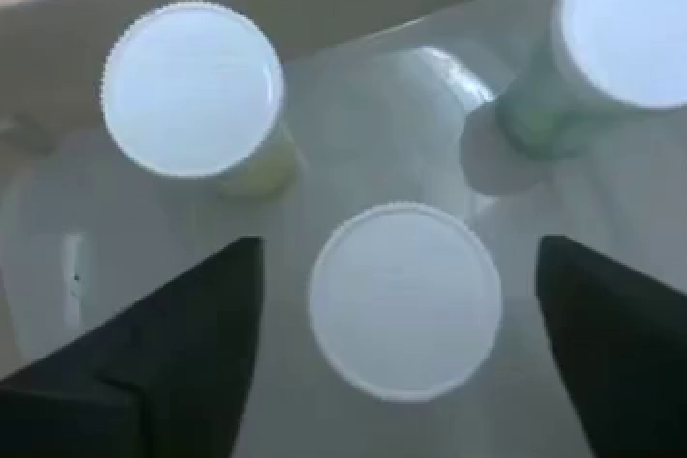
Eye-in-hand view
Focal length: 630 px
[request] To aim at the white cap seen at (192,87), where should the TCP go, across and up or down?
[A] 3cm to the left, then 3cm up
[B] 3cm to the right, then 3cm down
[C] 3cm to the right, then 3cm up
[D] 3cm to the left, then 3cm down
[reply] A
